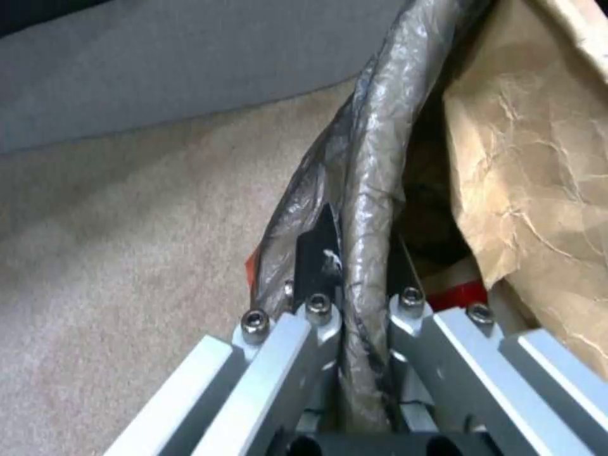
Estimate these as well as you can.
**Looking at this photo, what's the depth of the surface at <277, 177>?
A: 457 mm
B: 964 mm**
A

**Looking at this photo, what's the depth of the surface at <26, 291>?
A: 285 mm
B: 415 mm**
B

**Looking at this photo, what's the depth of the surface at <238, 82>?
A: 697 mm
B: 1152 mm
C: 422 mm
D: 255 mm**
C

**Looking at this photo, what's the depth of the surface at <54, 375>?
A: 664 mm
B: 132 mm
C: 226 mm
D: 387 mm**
D

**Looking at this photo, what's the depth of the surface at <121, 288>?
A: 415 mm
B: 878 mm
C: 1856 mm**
A

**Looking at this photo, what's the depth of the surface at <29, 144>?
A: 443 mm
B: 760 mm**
A

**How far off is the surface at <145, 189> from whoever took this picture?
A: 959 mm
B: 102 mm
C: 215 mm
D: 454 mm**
D

